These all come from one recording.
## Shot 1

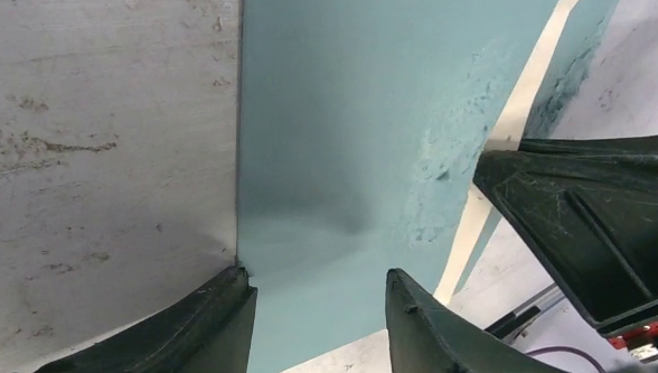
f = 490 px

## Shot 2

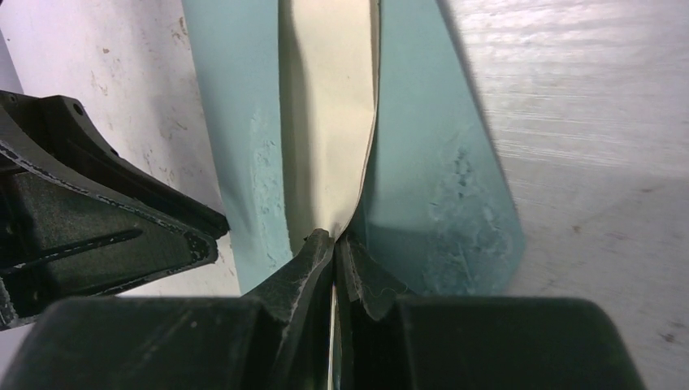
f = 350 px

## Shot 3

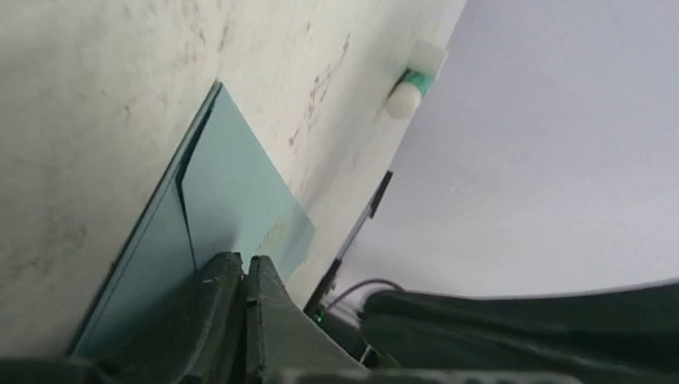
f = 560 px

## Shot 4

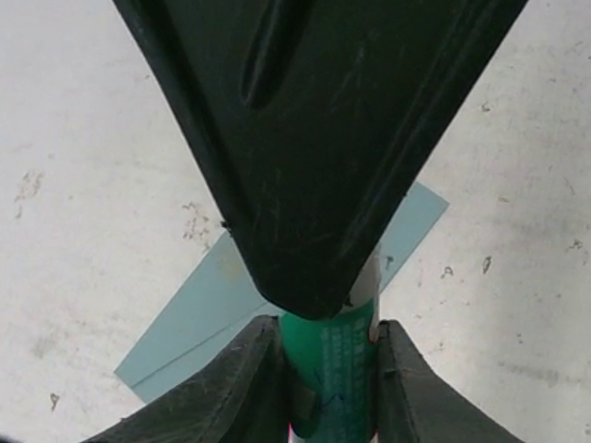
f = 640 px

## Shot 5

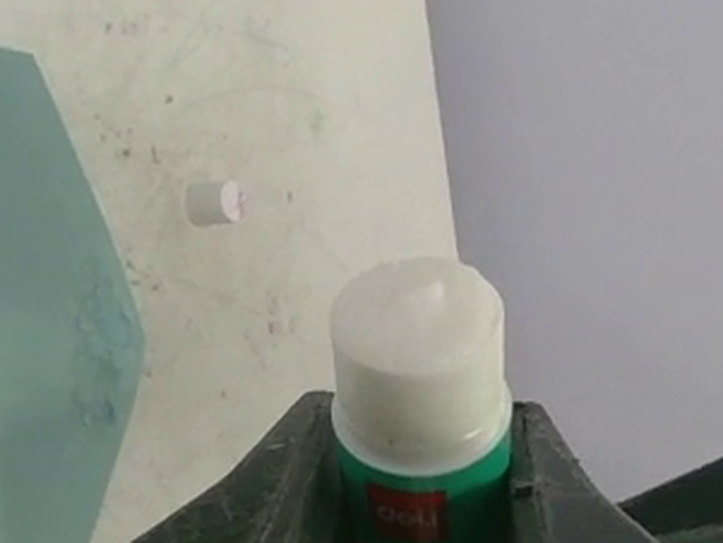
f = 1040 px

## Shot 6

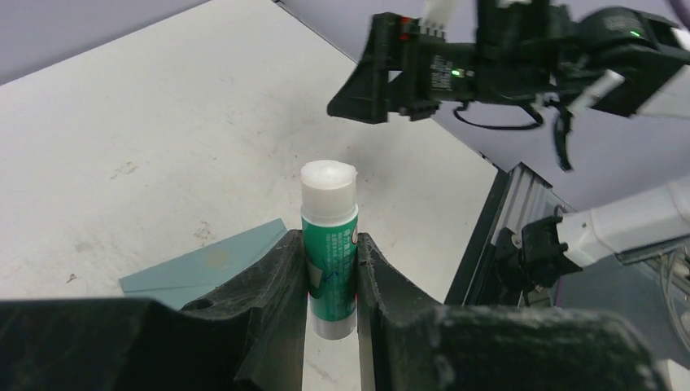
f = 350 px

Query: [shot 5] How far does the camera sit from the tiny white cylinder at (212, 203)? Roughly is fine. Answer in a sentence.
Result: It's 49 centimeters away.
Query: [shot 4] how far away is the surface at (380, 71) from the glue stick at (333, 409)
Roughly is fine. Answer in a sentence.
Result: I get 7 centimeters.
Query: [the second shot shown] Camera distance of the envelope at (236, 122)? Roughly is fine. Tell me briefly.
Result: Close to 18 centimeters.
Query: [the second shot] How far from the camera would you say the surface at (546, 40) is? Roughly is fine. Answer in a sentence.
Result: It's 8 centimeters away.
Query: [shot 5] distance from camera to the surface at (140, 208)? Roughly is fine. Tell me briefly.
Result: 47 centimeters or so.
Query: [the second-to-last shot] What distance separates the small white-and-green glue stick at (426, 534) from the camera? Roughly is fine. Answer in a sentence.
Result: It's about 11 centimeters away.
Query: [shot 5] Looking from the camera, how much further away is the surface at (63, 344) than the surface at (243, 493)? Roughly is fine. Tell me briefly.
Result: 32 centimeters, approximately.
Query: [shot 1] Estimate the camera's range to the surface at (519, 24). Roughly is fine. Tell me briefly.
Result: Close to 15 centimeters.
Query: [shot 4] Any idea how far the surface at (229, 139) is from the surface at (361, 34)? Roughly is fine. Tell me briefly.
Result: About 2 centimeters, straight-line.
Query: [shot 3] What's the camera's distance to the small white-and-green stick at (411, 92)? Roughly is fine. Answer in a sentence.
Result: It's roughly 35 centimeters from the lens.
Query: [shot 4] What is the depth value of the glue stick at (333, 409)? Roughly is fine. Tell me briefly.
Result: About 12 centimeters.
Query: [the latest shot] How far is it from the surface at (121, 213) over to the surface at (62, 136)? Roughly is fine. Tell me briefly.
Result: roughly 14 centimeters
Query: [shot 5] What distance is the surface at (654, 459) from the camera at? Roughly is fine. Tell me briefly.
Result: 80 centimeters from the camera.
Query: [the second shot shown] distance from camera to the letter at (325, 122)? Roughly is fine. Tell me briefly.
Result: 14 centimeters.
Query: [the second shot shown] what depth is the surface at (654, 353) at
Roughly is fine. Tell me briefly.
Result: 9 centimeters from the camera.
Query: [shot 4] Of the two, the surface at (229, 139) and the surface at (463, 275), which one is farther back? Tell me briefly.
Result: Looks like the surface at (463, 275).
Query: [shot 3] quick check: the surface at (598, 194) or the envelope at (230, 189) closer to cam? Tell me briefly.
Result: Closer: the envelope at (230, 189)
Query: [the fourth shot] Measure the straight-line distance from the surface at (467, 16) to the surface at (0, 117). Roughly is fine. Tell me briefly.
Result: Somewhere around 51 centimeters.
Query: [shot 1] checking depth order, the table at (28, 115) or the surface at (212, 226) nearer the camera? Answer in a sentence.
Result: That would be the table at (28, 115).
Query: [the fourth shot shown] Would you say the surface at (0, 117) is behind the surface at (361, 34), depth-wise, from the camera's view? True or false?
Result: True
